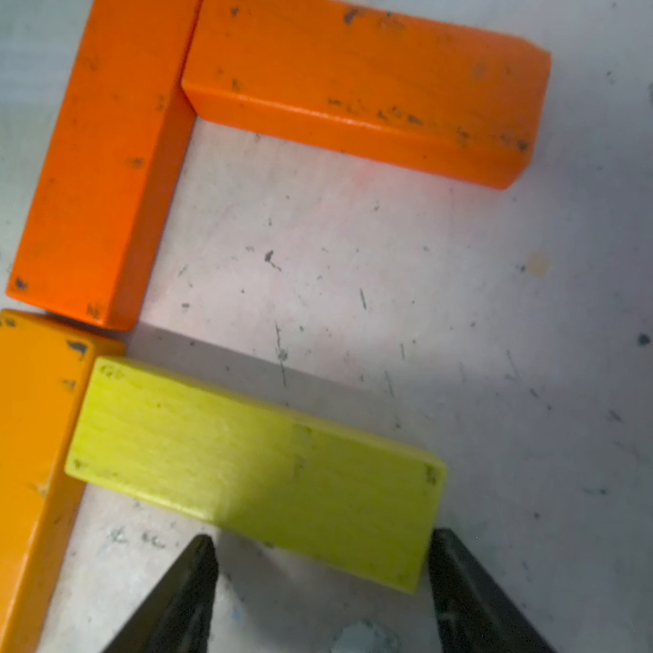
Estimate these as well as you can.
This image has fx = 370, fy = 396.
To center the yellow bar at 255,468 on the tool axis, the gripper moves 1.4cm to the left and 2.2cm up.
